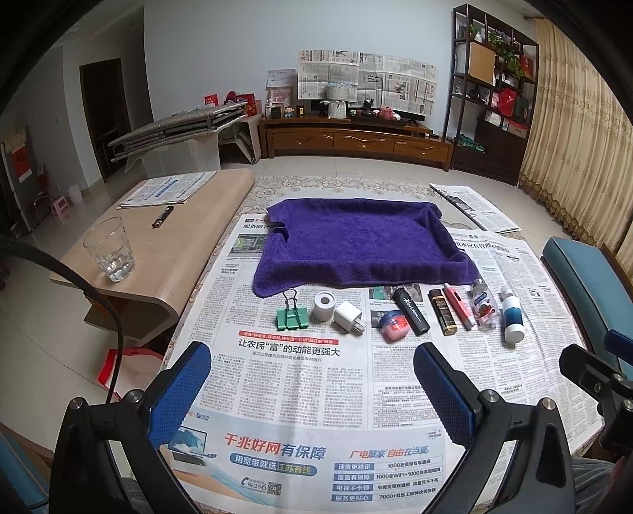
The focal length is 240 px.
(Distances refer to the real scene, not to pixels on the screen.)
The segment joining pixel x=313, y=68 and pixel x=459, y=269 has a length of 2208 mm.
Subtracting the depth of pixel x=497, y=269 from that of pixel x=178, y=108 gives 1572 mm.
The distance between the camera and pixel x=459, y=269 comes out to 360 mm.
